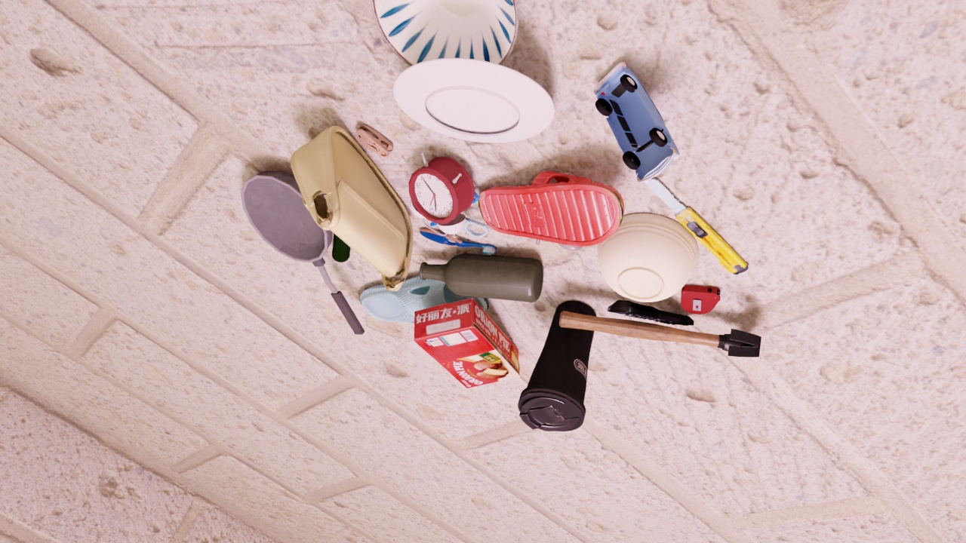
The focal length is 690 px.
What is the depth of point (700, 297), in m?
1.075
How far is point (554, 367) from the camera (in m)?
1.087
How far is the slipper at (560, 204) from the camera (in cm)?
100.0
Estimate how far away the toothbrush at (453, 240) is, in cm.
115.2
